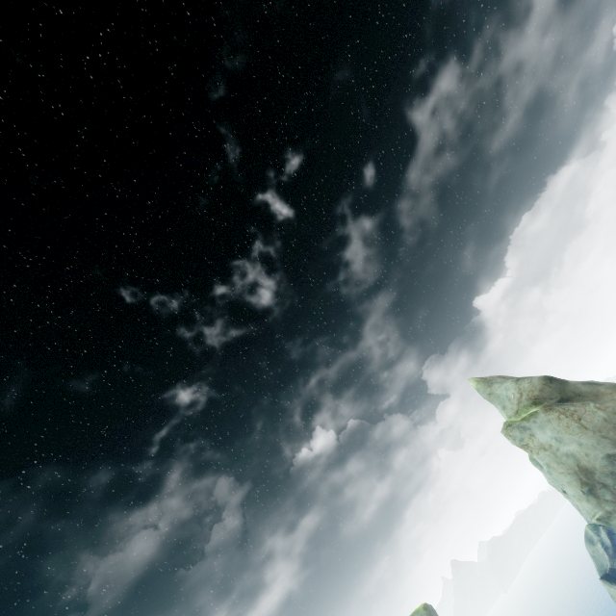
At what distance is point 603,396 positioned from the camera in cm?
3228

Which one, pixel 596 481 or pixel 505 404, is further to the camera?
pixel 505 404

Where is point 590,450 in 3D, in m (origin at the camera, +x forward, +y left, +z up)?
(30.06, -27.57, -13.95)

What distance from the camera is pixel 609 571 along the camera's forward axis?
38531mm

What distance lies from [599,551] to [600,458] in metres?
23.3

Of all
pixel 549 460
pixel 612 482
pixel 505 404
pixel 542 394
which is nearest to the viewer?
pixel 612 482

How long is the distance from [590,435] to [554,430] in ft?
9.34

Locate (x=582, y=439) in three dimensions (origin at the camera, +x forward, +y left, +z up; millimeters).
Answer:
(30719, -27407, -13103)

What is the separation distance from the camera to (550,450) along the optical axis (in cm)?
3262

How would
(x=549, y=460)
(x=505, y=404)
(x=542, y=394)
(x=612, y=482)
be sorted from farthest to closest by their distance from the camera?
(x=505, y=404), (x=542, y=394), (x=549, y=460), (x=612, y=482)

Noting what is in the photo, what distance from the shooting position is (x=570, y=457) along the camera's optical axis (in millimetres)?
31156

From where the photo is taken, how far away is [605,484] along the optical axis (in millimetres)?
28969

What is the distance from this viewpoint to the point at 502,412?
38312 millimetres

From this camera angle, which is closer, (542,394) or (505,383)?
(542,394)

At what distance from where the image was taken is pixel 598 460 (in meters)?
29.5

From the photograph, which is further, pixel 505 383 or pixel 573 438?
pixel 505 383

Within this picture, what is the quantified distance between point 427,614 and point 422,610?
3.11ft

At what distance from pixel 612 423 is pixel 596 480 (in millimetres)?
5643

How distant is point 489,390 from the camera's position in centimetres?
4056

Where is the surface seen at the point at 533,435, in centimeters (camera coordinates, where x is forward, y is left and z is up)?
(3419, -2505, -1416)

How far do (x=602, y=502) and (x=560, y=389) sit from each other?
11.0 meters

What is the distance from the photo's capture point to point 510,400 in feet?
124

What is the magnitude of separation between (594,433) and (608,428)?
1.26m
